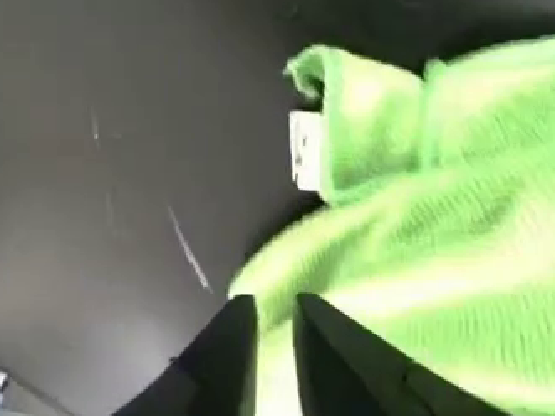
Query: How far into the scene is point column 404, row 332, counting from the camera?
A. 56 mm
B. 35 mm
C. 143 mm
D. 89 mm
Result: C
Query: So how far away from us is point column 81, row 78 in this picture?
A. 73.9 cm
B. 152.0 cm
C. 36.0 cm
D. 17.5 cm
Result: D
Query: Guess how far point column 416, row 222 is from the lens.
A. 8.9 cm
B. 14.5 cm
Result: B
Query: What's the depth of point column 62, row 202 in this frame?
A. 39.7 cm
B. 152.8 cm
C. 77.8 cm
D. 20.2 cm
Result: D
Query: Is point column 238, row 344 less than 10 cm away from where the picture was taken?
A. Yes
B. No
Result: A
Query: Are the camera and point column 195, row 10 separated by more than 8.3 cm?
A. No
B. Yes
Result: B
